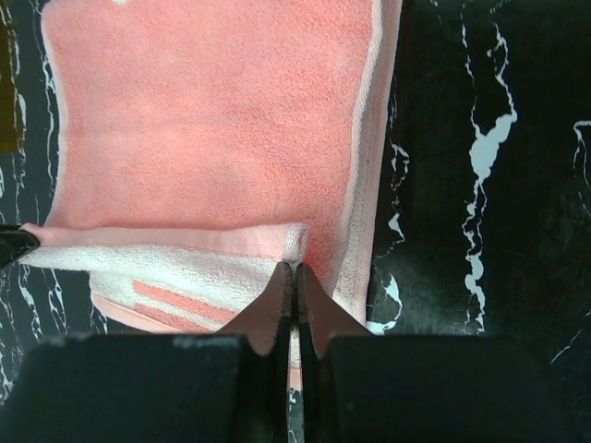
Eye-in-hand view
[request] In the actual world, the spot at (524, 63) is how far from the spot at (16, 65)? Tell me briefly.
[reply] They're about 37.9 centimeters apart.
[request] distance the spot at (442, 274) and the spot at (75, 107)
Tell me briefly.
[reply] It comes to 27.2 centimeters.
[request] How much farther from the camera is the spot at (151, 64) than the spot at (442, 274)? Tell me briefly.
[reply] 5.2 centimeters behind.
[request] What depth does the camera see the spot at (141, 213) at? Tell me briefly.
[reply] It's 23.7 centimeters away.
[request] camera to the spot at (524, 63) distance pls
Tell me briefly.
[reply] 14.2 centimeters or so.
